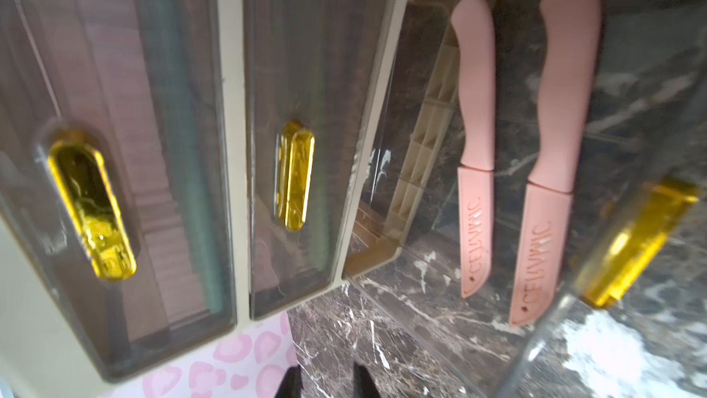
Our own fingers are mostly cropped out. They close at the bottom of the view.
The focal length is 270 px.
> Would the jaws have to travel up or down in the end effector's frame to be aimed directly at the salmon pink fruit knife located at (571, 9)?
up
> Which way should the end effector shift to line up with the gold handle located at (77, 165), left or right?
left
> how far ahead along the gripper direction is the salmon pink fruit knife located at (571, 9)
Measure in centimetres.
8.8 cm
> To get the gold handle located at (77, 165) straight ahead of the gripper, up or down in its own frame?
up
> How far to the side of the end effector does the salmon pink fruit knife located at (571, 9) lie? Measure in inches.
right by 4.3 in
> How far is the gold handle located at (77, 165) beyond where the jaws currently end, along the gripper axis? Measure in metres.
0.015 m
